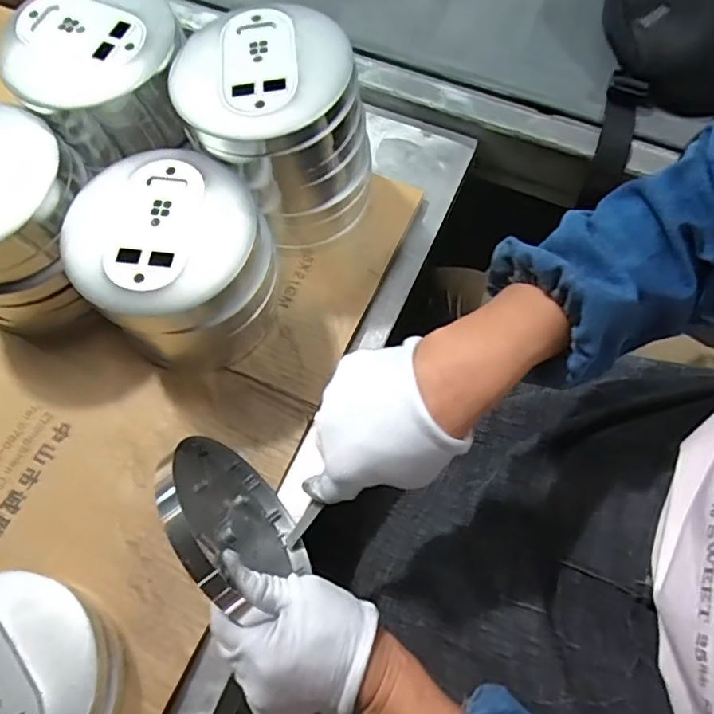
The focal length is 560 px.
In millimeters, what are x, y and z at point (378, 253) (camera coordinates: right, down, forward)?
(20, -93, 505)

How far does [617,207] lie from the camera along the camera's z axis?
1.069 ft

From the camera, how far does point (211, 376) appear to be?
46.8cm

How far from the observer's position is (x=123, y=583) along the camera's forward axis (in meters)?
0.40

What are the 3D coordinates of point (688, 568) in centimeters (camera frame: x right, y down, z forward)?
(15.7, 10.0, 26.7)

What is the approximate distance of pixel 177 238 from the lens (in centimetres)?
37.8

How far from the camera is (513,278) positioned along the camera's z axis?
1.077 feet

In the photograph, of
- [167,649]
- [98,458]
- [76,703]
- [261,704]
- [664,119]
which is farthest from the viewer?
[664,119]

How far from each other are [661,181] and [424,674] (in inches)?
12.04

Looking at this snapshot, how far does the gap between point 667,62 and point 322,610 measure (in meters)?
0.54

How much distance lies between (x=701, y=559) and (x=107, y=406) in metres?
0.42

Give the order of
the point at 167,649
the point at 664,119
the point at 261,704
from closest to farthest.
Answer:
1. the point at 261,704
2. the point at 167,649
3. the point at 664,119

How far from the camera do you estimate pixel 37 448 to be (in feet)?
1.45

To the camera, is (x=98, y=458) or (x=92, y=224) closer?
(x=92, y=224)

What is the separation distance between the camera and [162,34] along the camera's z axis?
0.41 m

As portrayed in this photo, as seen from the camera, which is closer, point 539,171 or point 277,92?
point 277,92

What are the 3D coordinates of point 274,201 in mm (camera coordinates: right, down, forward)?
(-66, -125, 450)

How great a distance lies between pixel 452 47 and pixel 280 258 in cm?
28.3

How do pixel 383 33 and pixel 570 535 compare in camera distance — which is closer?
pixel 570 535

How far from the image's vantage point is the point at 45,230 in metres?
0.40

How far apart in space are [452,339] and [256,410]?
0.21 metres

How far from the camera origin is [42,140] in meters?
0.39

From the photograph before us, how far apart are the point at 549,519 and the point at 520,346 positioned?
182 mm
